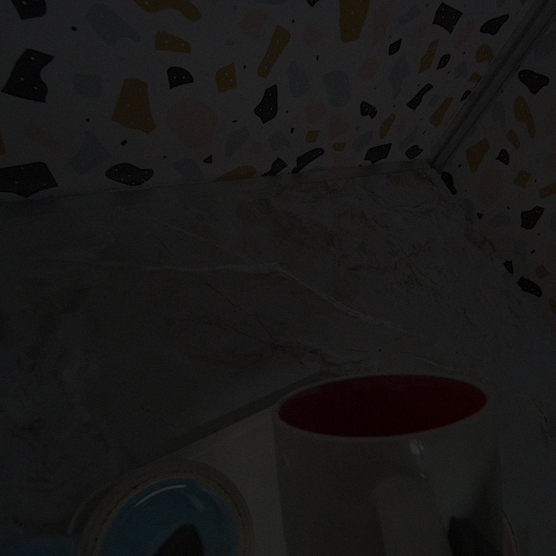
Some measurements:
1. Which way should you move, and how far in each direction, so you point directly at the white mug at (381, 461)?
Right: 1.5 cm, up: 1.1 cm.
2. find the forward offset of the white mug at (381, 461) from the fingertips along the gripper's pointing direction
1.5 cm.
